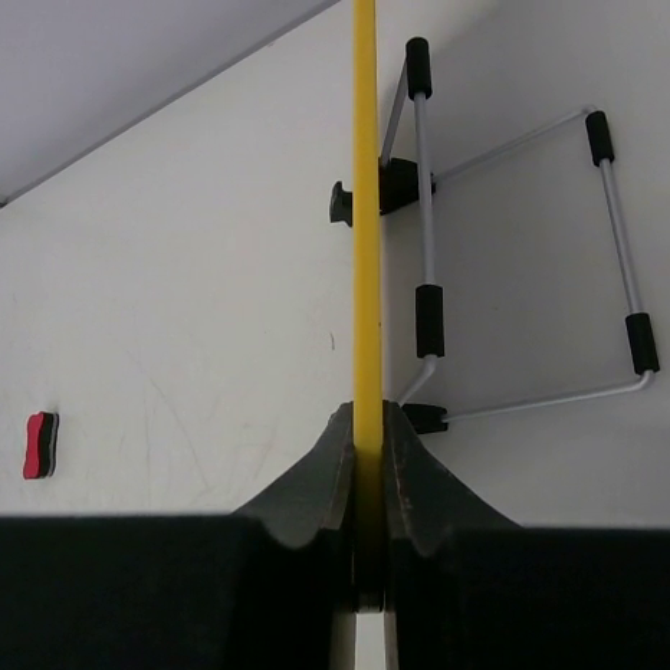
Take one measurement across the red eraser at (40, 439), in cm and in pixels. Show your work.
Actual span ≈ 6.9 cm
Opposite edges: (38, 477), (43, 412)
Span in the image = √((43 − 38)² + (477 − 412)²) = 65 px
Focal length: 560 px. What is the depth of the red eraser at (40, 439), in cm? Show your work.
Distance = focal length × actual span / span in the image = 560 × 6.9 / 65 = 59.4 cm
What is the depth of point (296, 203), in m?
0.437
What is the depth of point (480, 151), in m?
0.334
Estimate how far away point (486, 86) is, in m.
0.342
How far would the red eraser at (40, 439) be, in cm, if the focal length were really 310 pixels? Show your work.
Distance = focal length × actual span / span in the image = 310 × 6.9 / 65 = 32.9 cm
